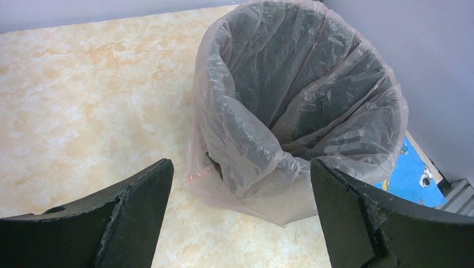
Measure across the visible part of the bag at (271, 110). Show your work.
True size ≈ 24.8 cm
Endpoints: (193, 104), (406, 122)
Apparent size = √((406 − 193)² + (122 − 104)²) = 214 px
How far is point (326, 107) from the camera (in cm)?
37.2
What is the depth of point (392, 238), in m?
0.068
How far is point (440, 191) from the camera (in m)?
0.645
